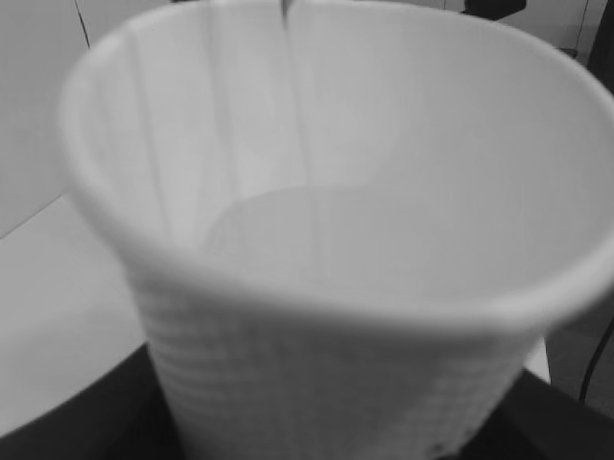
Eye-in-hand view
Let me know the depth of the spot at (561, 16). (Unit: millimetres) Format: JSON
{"result_mm": 1351}

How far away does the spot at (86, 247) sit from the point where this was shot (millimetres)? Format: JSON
{"result_mm": 553}

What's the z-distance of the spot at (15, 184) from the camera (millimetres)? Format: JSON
{"result_mm": 575}

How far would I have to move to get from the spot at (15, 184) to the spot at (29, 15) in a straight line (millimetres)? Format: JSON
{"result_mm": 197}

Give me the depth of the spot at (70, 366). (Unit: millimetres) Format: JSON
{"result_mm": 404}

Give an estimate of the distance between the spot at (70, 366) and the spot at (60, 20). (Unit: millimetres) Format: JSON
{"result_mm": 422}

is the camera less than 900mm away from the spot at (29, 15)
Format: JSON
{"result": true}

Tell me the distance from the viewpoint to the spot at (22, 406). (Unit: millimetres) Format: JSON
{"result_mm": 372}

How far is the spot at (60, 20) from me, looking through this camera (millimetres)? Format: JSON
{"result_mm": 583}

